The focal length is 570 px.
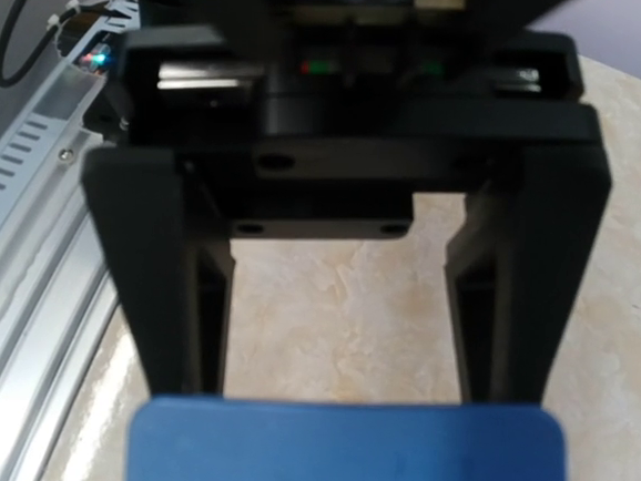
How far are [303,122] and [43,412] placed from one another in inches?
9.90

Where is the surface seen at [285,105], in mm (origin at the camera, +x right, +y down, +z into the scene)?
(-6, -25, 103)

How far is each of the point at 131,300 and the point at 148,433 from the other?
0.115 feet

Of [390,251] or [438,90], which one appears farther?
[390,251]

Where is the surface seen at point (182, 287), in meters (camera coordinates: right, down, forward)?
(-0.025, 0.009, 0.101)

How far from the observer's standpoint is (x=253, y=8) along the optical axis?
0.060 m

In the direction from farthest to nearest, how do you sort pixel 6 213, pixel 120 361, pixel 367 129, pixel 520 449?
1. pixel 6 213
2. pixel 120 361
3. pixel 367 129
4. pixel 520 449

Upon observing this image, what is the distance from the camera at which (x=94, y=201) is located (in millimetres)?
95

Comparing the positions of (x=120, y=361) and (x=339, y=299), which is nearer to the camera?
(x=120, y=361)

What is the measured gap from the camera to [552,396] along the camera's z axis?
326 millimetres

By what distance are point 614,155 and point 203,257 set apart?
1.443ft

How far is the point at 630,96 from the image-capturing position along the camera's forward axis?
1.619 feet

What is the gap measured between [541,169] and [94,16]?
443 mm

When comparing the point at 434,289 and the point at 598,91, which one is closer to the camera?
the point at 434,289

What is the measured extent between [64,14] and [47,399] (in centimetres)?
30.5

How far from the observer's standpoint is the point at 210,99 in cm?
10.6

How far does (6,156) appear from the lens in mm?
348

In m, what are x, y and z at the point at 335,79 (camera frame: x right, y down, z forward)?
(0.003, -0.030, 0.103)

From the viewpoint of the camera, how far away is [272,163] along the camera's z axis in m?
0.111

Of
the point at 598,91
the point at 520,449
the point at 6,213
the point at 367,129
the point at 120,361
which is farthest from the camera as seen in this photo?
the point at 598,91

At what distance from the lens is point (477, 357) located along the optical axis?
121 millimetres

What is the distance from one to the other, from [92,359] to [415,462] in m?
0.268

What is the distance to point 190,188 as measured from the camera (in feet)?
0.333
